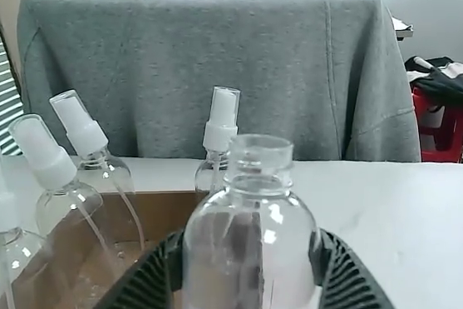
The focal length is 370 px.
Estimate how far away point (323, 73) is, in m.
0.470
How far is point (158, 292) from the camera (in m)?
0.101
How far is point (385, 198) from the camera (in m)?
0.423
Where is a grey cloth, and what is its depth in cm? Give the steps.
Location: (243, 69)
Edge pixels: (22, 77), (406, 77)
Size in the image = 406 - 22 = 384 px
True size ≈ 52.4 cm
Depth = focal length × true size / size in the image = 370 × 52.4 / 384 = 50.5 cm
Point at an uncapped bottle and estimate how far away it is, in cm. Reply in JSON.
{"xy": [251, 261], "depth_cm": 11.7}
